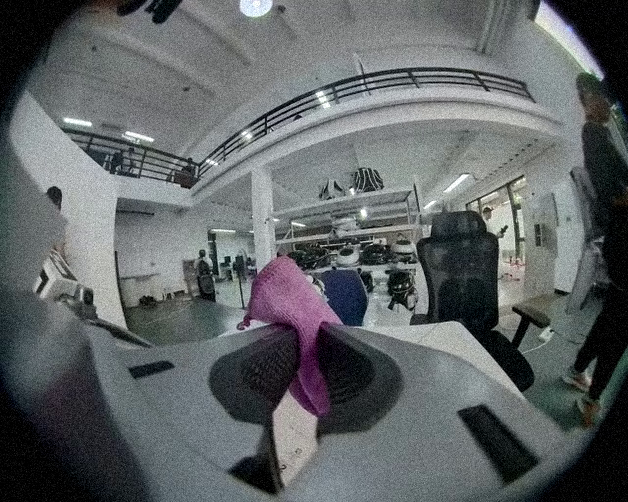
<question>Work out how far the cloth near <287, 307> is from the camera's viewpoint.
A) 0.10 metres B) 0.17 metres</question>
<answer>A)</answer>
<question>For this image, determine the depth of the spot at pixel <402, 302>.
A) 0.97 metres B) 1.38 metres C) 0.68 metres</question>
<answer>B)</answer>
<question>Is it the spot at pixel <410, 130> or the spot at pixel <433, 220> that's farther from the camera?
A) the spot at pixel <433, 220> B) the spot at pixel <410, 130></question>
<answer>B)</answer>
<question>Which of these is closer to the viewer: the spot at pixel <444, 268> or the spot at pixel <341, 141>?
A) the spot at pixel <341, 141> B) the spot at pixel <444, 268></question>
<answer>B)</answer>
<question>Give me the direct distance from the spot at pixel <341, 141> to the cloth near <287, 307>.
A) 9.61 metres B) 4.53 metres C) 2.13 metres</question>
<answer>C)</answer>
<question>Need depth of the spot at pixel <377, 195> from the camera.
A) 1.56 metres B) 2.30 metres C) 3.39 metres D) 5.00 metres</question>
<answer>A)</answer>
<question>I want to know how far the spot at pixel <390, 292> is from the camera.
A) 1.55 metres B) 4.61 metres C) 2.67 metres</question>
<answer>A)</answer>
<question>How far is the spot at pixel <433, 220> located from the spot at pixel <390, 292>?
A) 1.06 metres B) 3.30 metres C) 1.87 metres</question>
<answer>A)</answer>
